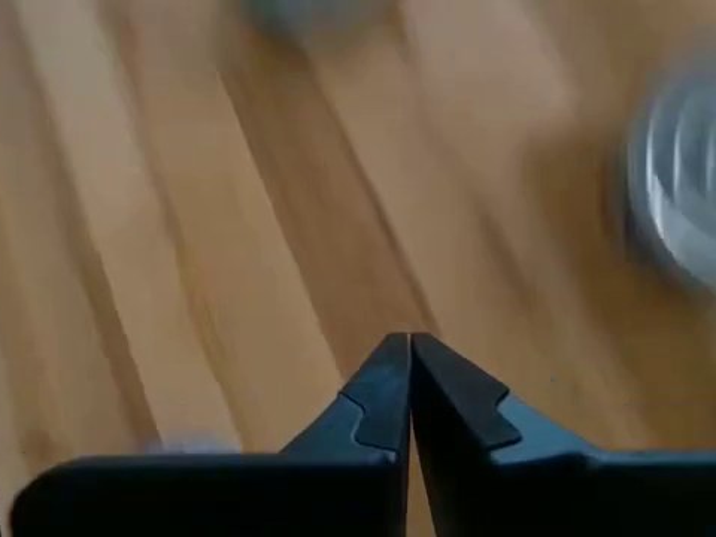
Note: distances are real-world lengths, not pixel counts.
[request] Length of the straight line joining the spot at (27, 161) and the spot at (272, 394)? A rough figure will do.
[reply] ~7 in
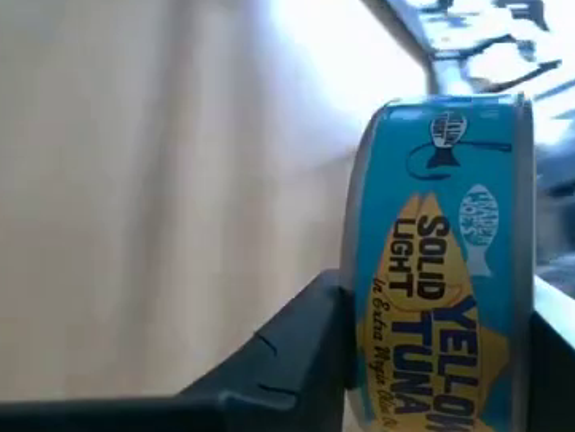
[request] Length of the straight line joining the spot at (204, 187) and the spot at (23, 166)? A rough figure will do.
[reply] ~3 in
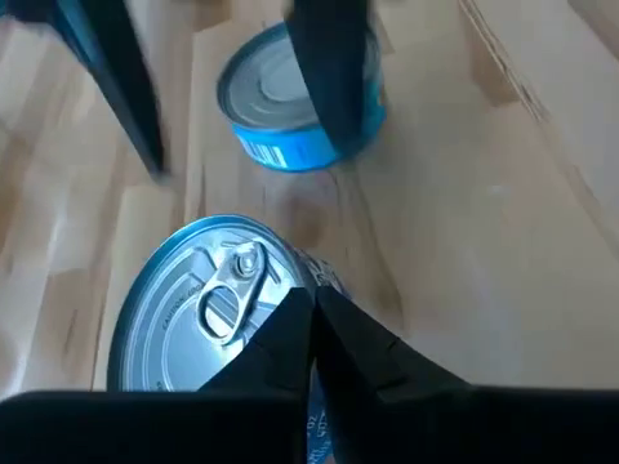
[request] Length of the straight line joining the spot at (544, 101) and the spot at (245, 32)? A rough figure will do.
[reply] ~8 in
